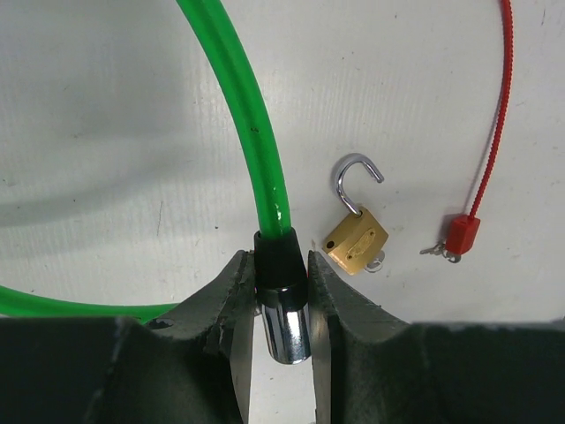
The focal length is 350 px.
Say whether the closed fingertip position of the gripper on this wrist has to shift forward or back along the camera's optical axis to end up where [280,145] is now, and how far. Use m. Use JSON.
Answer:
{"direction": "forward", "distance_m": 0.082}

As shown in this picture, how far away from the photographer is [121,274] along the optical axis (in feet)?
0.734

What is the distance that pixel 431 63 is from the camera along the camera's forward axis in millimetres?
252

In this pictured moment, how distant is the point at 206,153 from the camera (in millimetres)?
214

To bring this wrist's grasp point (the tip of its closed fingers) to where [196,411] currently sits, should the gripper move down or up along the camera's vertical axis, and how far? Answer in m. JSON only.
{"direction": "down", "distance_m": 0.017}

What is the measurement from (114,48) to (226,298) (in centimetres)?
15.1

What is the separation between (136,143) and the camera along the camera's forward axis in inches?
7.70

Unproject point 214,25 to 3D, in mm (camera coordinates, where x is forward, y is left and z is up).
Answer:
(98, 20, 54)

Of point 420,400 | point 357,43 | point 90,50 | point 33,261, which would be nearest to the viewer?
point 420,400

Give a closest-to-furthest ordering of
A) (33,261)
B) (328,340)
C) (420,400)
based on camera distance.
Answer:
(420,400)
(328,340)
(33,261)

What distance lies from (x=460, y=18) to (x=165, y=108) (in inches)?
8.54

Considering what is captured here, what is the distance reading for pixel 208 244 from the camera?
0.791ft

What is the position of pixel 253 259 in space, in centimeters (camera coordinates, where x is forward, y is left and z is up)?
(13.0, 1.1, -1.6)

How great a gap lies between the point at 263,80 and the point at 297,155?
0.178 feet

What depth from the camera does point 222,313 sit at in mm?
81

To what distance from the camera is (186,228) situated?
22.9 centimetres

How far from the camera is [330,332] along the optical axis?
69mm

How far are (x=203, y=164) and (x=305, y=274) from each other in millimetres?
113

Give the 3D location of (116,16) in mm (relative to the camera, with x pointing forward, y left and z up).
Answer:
(168, 82, 98)

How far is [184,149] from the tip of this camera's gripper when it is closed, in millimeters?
101

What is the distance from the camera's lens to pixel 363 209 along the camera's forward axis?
274 millimetres

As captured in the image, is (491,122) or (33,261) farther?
(491,122)

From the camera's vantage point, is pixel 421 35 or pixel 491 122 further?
pixel 491 122

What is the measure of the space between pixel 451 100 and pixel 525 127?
0.356 ft

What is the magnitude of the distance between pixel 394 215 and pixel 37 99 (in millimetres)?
262

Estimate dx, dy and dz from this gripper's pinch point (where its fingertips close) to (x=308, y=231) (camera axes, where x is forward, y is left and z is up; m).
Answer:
(0.122, -0.020, 0.005)
